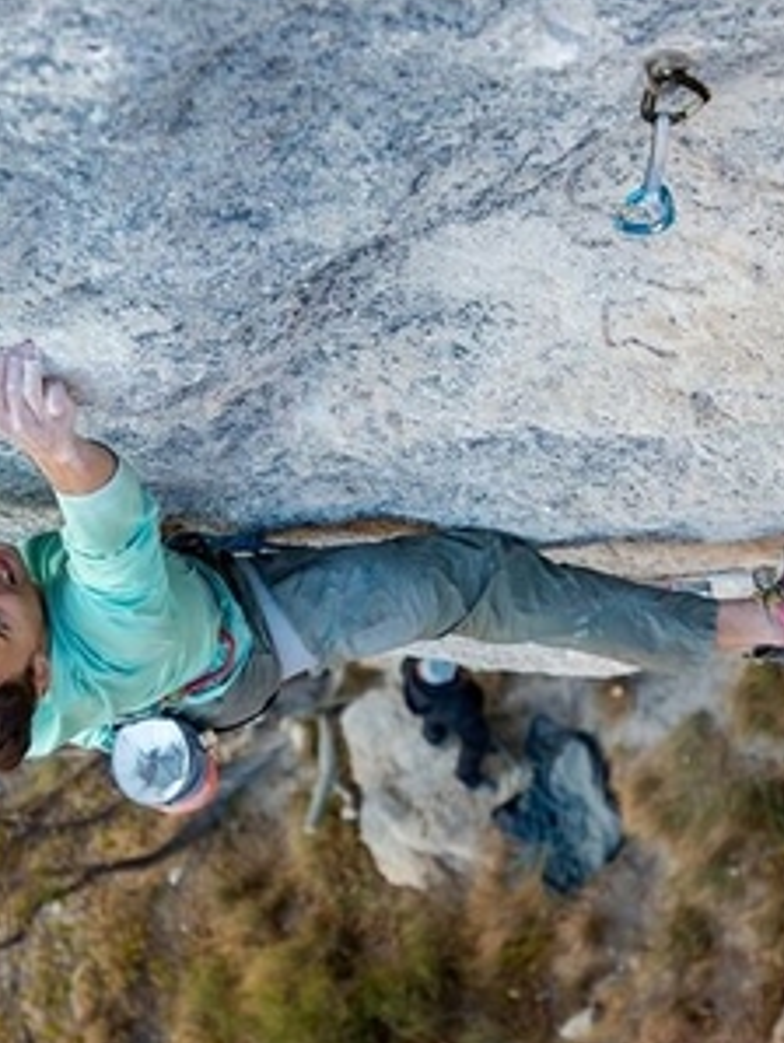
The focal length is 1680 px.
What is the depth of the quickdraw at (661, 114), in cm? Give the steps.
Edge pixels: (682, 55), (647, 237)
Real span ≈ 29.7 cm
Apparent span = √((682 − 647)² + (237 − 55)²) = 185 px
Distance = focal length × real span ÷ apparent span = 1680 × 29.7 ÷ 185 = 269.7 cm
